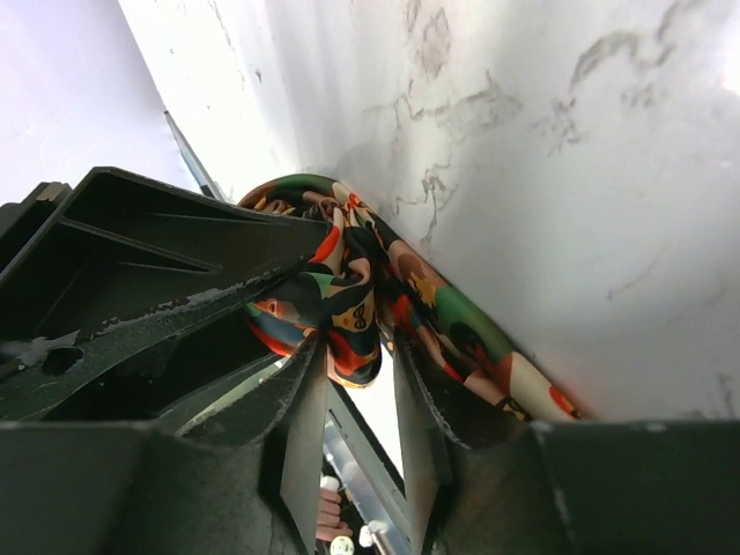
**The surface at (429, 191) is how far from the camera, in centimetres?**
Approximately 9.9 centimetres.

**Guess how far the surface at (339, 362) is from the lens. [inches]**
Somewhere near 5.8 inches.

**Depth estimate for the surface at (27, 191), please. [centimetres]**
Around 69.5 centimetres.

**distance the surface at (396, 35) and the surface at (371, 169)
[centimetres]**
Approximately 4.1 centimetres.

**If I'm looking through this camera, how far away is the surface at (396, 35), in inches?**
Looks like 3.3 inches.

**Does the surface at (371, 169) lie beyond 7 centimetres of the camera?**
Yes.

